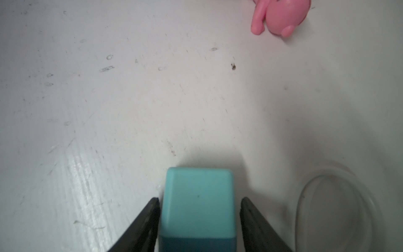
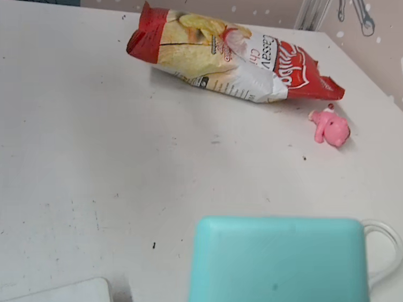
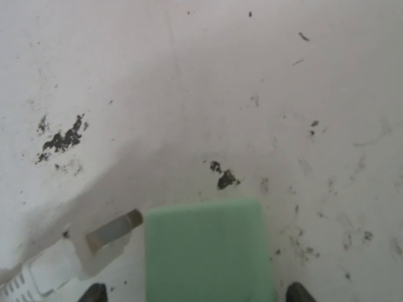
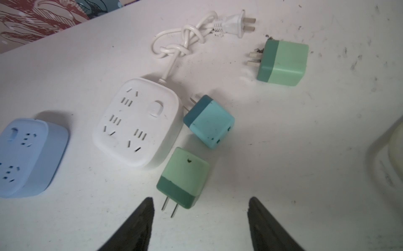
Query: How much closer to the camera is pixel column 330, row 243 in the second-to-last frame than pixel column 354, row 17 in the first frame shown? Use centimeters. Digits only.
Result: 4
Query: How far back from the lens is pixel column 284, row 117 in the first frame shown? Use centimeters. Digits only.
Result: 12
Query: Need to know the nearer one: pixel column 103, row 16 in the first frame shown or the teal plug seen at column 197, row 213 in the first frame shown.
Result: teal plug seen at column 197, row 213 in the first frame shown
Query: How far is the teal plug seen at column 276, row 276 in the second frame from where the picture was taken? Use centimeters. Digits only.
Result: 8
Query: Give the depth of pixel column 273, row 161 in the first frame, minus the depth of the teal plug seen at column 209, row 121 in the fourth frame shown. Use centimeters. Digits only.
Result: -4
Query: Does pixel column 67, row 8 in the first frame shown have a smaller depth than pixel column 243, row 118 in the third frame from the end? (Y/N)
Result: Y
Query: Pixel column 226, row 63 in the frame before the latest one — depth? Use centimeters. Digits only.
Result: 13
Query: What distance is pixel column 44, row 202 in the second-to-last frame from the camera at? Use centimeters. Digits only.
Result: 13
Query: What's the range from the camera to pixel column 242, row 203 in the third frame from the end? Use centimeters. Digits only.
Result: 36
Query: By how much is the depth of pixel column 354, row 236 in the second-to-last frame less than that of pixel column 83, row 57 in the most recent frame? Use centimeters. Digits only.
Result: 17
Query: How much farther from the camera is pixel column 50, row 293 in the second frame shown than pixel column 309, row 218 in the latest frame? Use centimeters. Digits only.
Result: 12
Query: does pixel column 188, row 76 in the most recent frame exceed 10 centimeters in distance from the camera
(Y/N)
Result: Y
